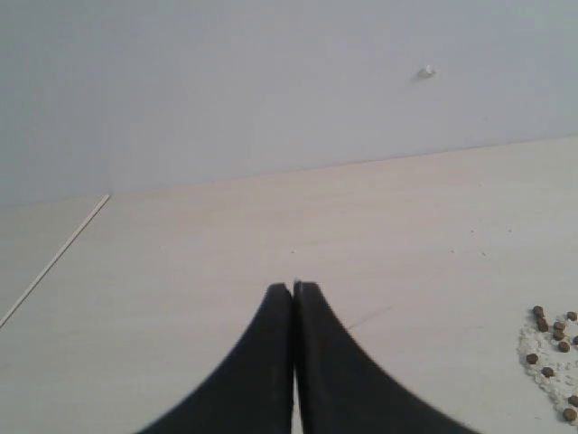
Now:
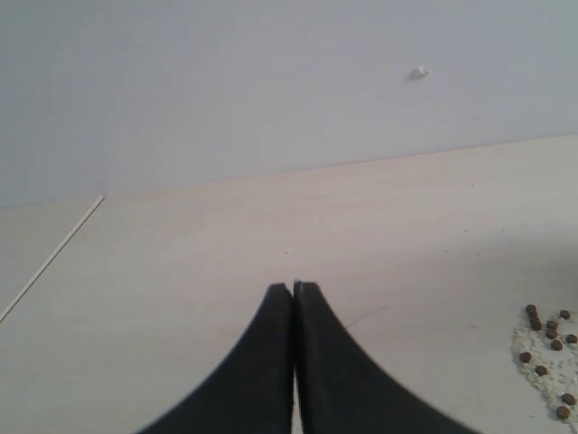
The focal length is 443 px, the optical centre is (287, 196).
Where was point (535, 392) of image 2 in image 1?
[542, 394]
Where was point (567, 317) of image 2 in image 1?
[574, 319]
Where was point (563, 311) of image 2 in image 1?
[570, 312]
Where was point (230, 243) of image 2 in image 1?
[235, 243]
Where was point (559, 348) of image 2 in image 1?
[566, 350]
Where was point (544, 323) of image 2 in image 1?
[551, 324]
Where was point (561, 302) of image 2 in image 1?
[569, 304]
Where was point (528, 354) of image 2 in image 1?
[535, 356]
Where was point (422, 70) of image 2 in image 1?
[428, 70]
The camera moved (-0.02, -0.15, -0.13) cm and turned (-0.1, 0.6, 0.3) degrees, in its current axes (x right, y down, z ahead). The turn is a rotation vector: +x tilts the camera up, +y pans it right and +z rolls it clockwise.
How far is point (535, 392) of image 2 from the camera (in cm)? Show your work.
In image 1: (542, 394)
Lens distortion: small
Without the rotation = (542, 394) rotated by (0.1, -0.6, -0.3) degrees = (537, 391)
Shift in x = 537 - 535 = 2 px, too small to triangulate
Depth ≈ 31.4 cm
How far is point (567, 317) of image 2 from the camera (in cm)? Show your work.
In image 1: (574, 319)
Lens distortion: small
Without the rotation = (574, 319) rotated by (0.1, -0.6, -0.3) degrees = (568, 316)
Shift in x = 568 - 567 = 1 px, too small to triangulate
Depth ≈ 36.7 cm
